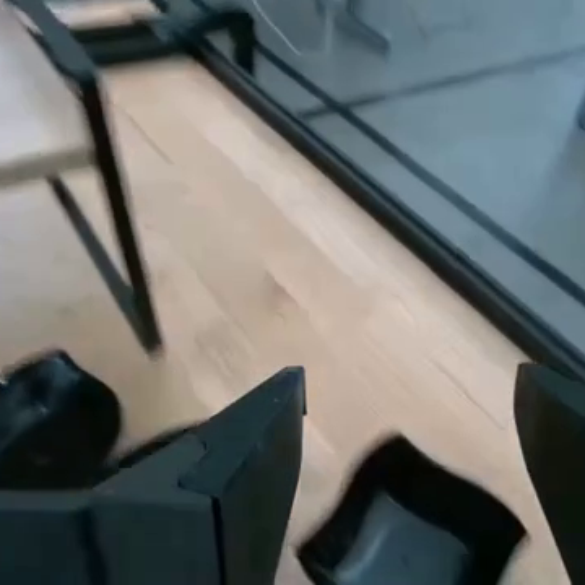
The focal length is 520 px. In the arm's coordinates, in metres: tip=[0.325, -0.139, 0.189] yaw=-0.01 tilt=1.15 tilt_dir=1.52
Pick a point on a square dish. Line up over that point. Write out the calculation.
Square dish: at (402, 520)
Where the gripper would land: below the picture
Gap right in the picture ~ 0.034 m
Gap up in the picture ~ 0.047 m
Picture right, in the arm's axes = (cos(yaw), sin(yaw)) = (cos(-0.01), sin(-0.01)) = (1.000, -0.010)
Picture up, in the arm's axes = (-sin(yaw), cos(yaw)) = (0.010, 1.000)
Move = gap right * picture right + gap up * picture up = 0.034 * (1.000, -0.010) + 0.047 * (0.010, 1.000) = (0.034, 0.047) m
Target = tip + move = (0.325, -0.139) + (0.034, 0.047) = (0.359, -0.092) m
Length of the move = sqrt(0.034**2 + 0.047**2) = 0.058 m
Already lined up (within 0.02 m)? 0.058 >= 0.02, so no
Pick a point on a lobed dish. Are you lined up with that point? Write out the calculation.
Lobed dish: at (20, 431)
Where the gripper would land: below the picture
Gap right in the picture ~ -0.164 m
Gap up in the picture ~ 0.071 m
Picture right, in the arm's axes = (cos(yaw), sin(yaw)) = (cos(-0.01), sin(-0.01)) = (1.000, -0.010)
Picture up, in the arm's axes = (-sin(yaw), cos(yaw)) = (0.010, 1.000)
Move = gap right * picture right + gap up * picture up = -0.164 * (1.000, -0.010) + 0.071 * (0.010, 1.000) = (-0.163, 0.073) m
Target = tip + move = (0.325, -0.139) + (-0.163, 0.073) = (0.162, -0.066) m
Length of the move = sqrt((-0.163)**2 + 0.073**2) = 0.179 m
Lined up (within 0.02 m)? 0.179 >= 0.02, so no
